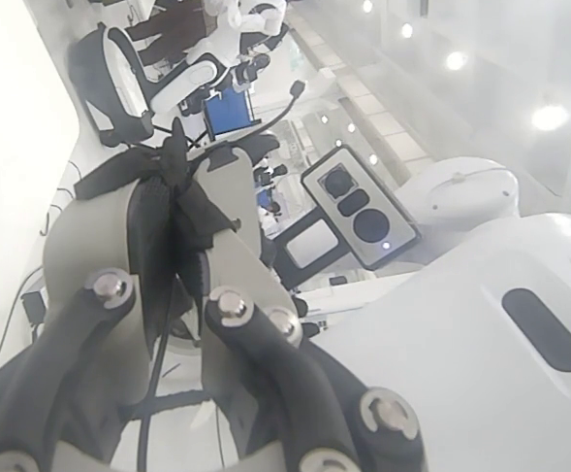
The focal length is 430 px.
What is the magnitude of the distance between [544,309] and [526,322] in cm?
1.6

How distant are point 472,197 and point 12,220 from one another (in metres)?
0.544

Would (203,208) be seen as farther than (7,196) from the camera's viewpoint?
No

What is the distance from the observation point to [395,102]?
618.9cm

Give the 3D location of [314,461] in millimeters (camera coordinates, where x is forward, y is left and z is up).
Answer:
(67, -2, -31)

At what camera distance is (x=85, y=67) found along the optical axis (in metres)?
2.048

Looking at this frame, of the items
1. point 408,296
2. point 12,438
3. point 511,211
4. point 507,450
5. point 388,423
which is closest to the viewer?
point 12,438

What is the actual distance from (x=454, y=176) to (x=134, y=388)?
1.788 feet

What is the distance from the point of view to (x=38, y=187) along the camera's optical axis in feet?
1.768

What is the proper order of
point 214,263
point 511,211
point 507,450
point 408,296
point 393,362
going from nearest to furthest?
point 214,263, point 507,450, point 393,362, point 408,296, point 511,211

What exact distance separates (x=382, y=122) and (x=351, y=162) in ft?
20.179

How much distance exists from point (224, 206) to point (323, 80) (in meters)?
6.506

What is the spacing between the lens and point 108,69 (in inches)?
79.80

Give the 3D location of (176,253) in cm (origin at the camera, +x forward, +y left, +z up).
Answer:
(12.6, 3.4, -0.5)

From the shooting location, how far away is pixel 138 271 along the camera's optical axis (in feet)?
0.338

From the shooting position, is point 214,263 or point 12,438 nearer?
point 12,438

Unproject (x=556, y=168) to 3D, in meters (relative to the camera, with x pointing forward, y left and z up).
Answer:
(4.989, -2.514, 0.721)

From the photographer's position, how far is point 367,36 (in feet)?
21.196

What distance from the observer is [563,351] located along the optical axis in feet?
1.187

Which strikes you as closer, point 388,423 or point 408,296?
point 388,423

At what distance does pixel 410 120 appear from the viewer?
19.881ft

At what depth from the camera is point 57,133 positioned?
0.624m

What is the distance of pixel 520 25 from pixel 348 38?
2.374 metres
